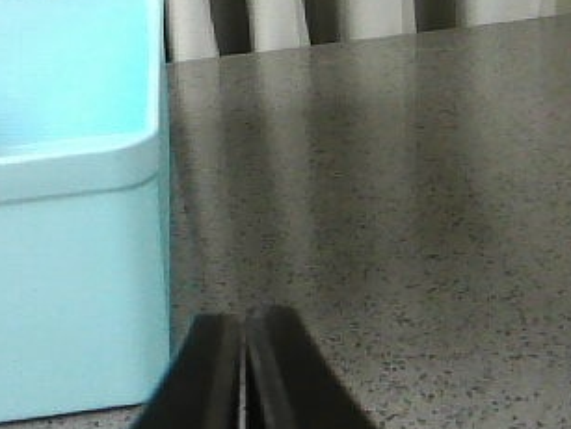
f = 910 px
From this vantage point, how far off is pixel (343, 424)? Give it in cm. approx. 8.6 centimetres
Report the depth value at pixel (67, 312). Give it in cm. approx. 30.1 centimetres
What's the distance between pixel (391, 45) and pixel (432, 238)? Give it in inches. approx. 13.4 inches
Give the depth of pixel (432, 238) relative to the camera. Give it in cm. approx. 42.8 centimetres
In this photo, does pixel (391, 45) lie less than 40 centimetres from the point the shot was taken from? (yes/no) no
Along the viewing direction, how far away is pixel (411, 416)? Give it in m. approx. 0.314 metres
